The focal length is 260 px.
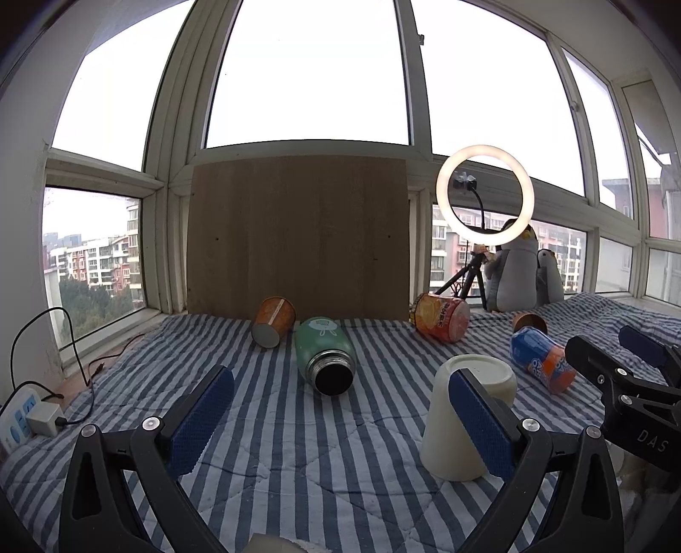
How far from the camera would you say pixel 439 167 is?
2.017 ft

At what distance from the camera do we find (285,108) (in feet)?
1.92

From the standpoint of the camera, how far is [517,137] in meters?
0.65

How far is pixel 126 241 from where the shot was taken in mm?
487

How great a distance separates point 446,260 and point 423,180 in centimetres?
24.4

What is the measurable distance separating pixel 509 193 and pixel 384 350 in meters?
0.62

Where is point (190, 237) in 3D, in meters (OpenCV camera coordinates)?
(-0.373, -0.130, 0.561)

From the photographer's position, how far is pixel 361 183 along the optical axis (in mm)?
581

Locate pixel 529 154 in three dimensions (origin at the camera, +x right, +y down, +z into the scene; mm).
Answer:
(674, -486, 665)

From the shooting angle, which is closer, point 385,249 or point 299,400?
point 299,400

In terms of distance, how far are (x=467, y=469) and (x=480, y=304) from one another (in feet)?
2.12

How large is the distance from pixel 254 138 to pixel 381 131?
0.35m

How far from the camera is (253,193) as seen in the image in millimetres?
565

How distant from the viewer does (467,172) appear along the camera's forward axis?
610 millimetres

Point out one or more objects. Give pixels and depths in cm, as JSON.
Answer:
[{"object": "cream cup", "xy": [446, 430], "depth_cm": 16.4}]

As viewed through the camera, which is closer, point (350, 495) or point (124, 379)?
point (350, 495)

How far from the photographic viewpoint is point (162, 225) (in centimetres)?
57.2
